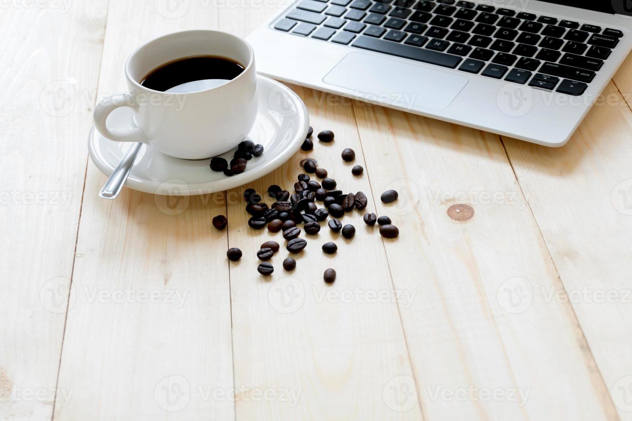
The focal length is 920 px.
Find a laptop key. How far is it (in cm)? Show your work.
Position in the image: (407, 52)
Opposite edges: (355, 40), (460, 62)
Size in the image = sqrt((460 - 355)**2 + (62 - 40)**2) = 107 px
Physical size ~ 8.3 cm
Depth = focal length * physical size / size in the image = 920 * 8.3 / 107 = 71.4 cm
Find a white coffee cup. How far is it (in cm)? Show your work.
Position in the image: (186, 110)
Opposite edges: (94, 122), (256, 80)
Size in the image = sqrt((256 - 94)**2 + (122 - 80)**2) = 167 px
Physical size ~ 11.1 cm
Depth = focal length * physical size / size in the image = 920 * 11.1 / 167 = 61.1 cm
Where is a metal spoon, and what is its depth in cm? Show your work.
Position in the image: (120, 173)
Opposite edges: (104, 198), (139, 142)
Size in the image = sqrt((139 - 104)**2 + (198 - 142)**2) = 66 px
Physical size ~ 4.4 cm
Depth = focal length * physical size / size in the image = 920 * 4.4 / 66 = 61.3 cm
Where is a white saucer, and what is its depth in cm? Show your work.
Position in the image: (197, 173)
Opposite edges: (103, 172), (308, 126)
Size in the image = sqrt((308 - 103)**2 + (172 - 126)**2) = 210 px
Physical size ~ 14.4 cm
Depth = focal length * physical size / size in the image = 920 * 14.4 / 210 = 63.1 cm
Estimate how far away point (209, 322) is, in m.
0.551
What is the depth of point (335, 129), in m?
0.677
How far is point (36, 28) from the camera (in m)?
0.822
